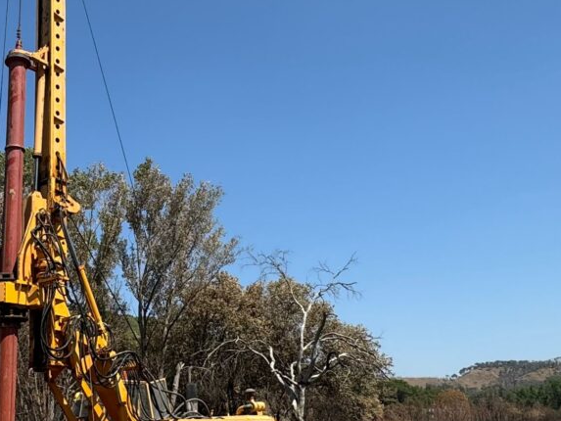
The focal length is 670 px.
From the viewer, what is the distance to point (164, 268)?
28029 mm

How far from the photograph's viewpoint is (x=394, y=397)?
5806cm

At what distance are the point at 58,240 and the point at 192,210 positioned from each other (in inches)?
746

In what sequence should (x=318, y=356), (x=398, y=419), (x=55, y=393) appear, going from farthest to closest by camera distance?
(x=398, y=419)
(x=318, y=356)
(x=55, y=393)

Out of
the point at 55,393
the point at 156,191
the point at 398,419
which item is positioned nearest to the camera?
the point at 55,393

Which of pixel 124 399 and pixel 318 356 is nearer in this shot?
pixel 124 399

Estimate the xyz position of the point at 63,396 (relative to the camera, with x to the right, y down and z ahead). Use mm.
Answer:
(-3241, 2770, 9772)

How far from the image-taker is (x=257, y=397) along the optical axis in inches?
1270

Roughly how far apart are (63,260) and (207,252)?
65.0ft

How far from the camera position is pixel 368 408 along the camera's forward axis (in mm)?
34618

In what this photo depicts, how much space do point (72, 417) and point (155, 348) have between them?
64.5 ft

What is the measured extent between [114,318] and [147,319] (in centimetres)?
144

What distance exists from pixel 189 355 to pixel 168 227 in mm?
6897

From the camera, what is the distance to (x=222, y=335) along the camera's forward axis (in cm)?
3124

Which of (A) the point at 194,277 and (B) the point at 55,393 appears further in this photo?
(A) the point at 194,277

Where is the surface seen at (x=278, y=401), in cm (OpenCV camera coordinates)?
(-10, 792, 2775)

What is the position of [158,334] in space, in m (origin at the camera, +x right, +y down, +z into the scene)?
(-5.40, 5.46, 29.20)

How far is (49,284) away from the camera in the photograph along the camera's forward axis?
9.12 meters

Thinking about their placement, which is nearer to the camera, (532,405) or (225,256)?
(225,256)

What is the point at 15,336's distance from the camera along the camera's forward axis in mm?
8172

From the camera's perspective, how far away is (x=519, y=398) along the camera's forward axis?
64106mm

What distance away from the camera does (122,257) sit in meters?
28.0

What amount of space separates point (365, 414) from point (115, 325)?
1412 cm
